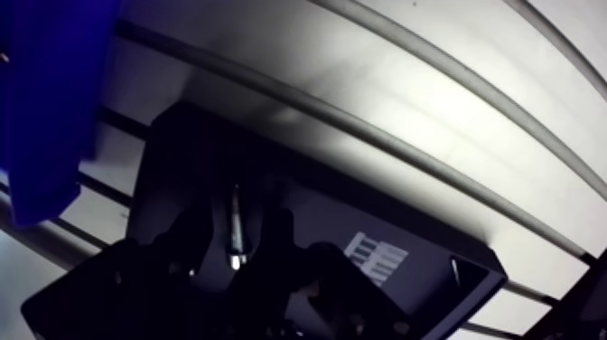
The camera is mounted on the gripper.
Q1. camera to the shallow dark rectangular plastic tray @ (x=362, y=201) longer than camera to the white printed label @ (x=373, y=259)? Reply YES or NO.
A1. NO

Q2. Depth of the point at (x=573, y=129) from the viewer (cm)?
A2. 15.8

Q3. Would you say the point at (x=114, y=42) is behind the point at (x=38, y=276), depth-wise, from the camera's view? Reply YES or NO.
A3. NO

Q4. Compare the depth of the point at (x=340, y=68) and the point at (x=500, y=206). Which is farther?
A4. point at (x=500, y=206)

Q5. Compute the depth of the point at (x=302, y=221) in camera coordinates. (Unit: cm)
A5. 18.8

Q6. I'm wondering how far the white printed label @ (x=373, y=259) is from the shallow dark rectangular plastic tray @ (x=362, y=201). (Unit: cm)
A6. 5.3

